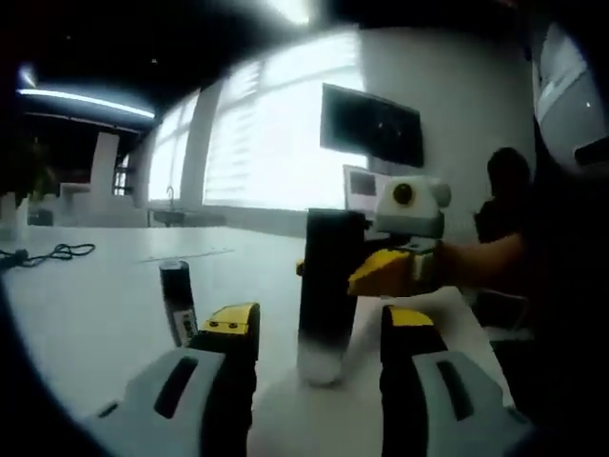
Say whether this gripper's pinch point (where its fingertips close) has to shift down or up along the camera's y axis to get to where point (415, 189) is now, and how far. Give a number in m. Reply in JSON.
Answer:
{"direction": "up", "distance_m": 0.082}

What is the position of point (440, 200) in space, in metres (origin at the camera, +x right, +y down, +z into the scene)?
(0.139, -0.021, 0.186)

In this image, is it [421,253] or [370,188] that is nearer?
[421,253]

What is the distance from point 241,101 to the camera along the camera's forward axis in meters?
1.90

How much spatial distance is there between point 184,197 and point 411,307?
9.055 feet

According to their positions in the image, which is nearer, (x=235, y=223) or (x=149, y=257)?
(x=149, y=257)

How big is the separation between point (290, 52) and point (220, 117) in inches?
44.67

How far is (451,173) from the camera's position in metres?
1.00

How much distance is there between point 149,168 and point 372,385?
4.60 metres

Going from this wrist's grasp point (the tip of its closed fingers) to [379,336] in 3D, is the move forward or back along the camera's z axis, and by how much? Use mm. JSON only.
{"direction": "forward", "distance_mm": 58}

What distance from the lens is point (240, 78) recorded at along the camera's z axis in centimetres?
197.3

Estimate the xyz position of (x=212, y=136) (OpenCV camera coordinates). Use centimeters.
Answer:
(-118.9, -99.7, 206.7)

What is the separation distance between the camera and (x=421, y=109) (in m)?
1.08

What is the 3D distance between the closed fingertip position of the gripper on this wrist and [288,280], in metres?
0.25

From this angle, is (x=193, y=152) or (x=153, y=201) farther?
(x=153, y=201)

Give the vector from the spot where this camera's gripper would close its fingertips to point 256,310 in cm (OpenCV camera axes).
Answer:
(-3.1, 0.4, -1.5)

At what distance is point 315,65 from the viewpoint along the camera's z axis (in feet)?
4.96

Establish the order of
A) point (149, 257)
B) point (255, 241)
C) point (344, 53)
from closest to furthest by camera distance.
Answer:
point (149, 257), point (255, 241), point (344, 53)

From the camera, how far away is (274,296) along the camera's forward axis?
0.28m

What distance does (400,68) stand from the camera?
1.14 m

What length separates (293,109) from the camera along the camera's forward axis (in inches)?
62.08

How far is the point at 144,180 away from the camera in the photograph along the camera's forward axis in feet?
10.36

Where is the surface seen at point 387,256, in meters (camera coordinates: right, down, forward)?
(0.050, 0.024, 0.125)

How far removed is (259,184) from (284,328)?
1608 millimetres

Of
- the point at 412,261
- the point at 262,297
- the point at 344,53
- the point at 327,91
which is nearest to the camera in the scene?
the point at 412,261

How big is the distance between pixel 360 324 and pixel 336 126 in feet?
3.02

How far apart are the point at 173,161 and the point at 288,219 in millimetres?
2367
